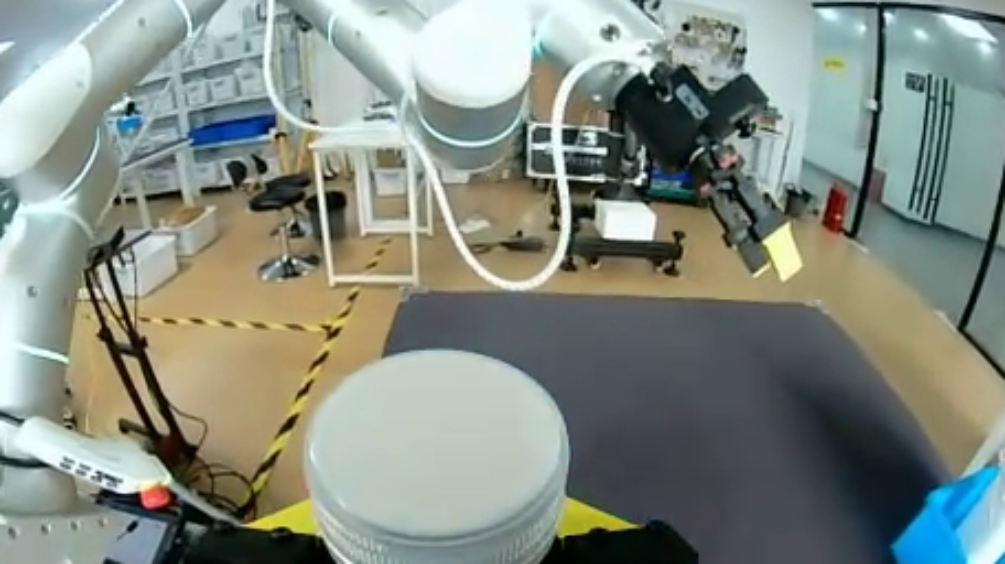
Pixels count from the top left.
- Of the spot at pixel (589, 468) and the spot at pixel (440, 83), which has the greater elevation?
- The spot at pixel (440, 83) is higher.
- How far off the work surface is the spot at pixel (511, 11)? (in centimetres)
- Its height is 35.3cm.
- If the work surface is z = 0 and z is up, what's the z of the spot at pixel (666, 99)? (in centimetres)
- It's 29.0cm up.
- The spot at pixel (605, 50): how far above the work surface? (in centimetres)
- It's 32.3cm up.
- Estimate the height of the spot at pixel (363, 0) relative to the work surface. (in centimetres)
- Its height is 38.5cm.
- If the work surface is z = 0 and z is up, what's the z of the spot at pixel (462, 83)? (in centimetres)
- It's 28.9cm up.
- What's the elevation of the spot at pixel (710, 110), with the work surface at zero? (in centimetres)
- Its height is 28.8cm.
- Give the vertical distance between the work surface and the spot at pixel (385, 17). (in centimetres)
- Its height is 36.0cm.
